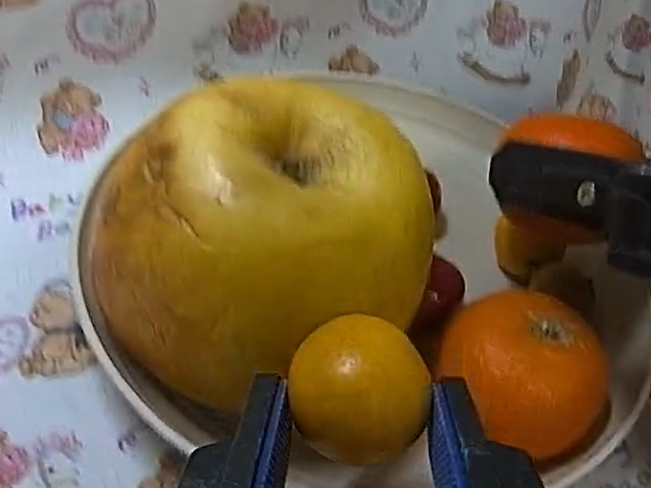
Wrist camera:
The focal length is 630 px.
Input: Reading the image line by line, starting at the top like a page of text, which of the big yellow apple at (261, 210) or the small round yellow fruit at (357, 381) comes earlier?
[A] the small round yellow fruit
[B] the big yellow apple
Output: B
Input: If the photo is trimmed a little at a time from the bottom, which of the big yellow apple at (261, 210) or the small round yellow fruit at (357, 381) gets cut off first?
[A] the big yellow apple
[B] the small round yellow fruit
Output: B
